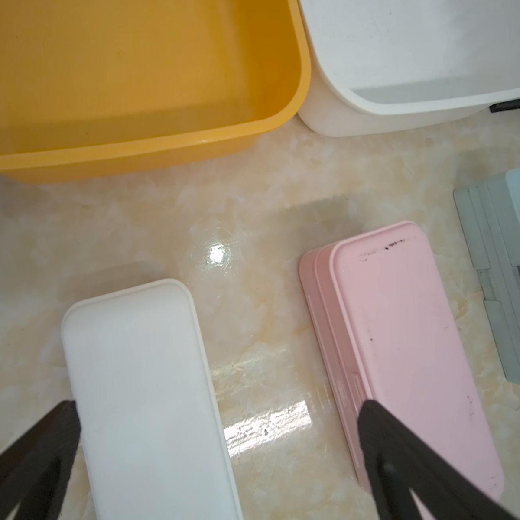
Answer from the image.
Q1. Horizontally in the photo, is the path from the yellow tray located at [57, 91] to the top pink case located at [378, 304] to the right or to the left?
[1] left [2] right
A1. 2

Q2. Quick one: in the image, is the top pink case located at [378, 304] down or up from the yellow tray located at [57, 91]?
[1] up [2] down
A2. 2

